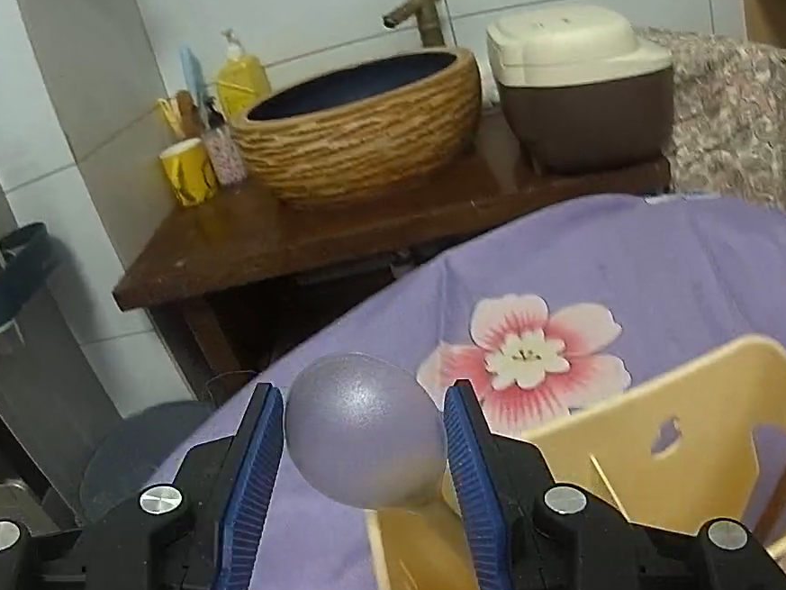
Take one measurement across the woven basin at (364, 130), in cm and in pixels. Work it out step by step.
True span: about 34.8 cm
Edge pixels: (245, 167), (482, 95)
Apparent span = sqrt((482 - 245)^2 + (167 - 95)^2) = 248 px
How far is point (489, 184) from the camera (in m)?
0.700
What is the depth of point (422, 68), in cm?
90.7
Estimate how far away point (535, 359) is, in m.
0.391
